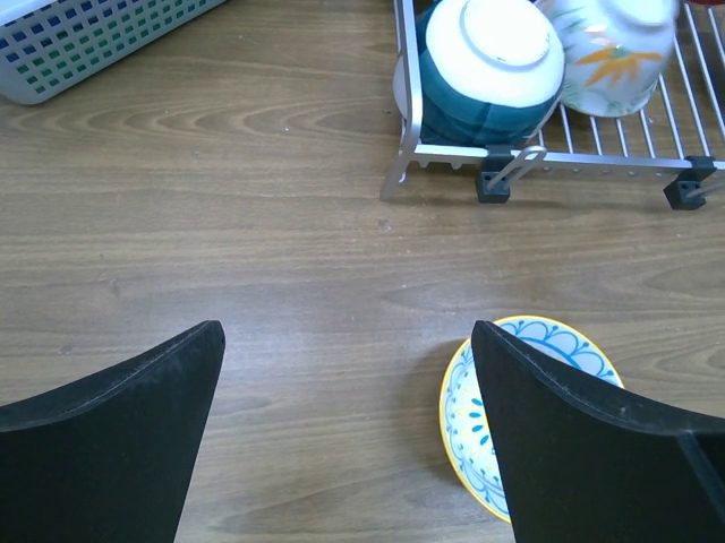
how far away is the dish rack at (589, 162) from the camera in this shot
0.30 m
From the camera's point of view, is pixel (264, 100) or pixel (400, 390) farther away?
pixel (264, 100)
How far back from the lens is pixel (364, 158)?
0.35 m
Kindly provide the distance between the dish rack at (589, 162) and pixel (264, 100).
0.25 m
